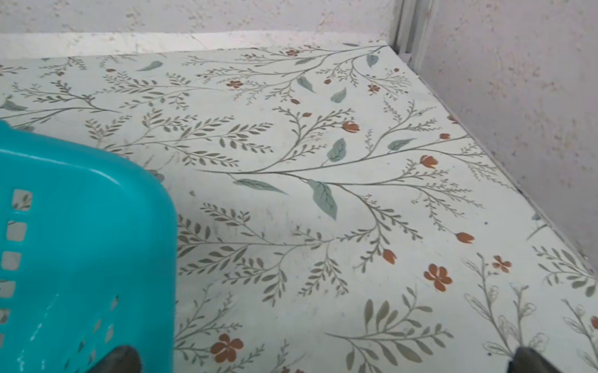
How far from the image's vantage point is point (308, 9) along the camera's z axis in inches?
18.41

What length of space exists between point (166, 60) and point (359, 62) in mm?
212

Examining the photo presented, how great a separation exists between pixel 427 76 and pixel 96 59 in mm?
393

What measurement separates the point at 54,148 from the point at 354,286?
6.39 inches

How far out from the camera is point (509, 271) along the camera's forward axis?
0.24 m

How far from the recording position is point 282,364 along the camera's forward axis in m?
0.20

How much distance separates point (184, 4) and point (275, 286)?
1.155ft

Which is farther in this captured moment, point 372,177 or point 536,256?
point 372,177

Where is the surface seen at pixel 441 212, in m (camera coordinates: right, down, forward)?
(0.104, 0.016, 0.269)

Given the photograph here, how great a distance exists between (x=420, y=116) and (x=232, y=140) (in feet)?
0.58

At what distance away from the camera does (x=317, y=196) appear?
0.28 metres

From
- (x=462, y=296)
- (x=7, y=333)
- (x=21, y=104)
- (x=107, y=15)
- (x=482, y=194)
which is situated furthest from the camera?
(x=107, y=15)

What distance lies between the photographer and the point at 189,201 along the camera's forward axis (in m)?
0.27

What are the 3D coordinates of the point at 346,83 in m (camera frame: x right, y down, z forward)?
(0.051, -0.103, 0.390)

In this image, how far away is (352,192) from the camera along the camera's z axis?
0.28 meters

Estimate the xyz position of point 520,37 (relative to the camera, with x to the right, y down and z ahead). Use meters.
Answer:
(0.211, -0.133, 0.334)

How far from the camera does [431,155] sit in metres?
0.31

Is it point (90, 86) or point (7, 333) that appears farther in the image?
point (90, 86)

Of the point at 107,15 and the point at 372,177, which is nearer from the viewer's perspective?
the point at 372,177

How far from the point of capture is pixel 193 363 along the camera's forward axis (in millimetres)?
196

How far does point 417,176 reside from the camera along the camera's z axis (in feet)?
0.97

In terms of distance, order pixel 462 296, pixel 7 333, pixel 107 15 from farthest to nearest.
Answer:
pixel 107 15
pixel 462 296
pixel 7 333

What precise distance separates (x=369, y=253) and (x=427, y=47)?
34.1 centimetres
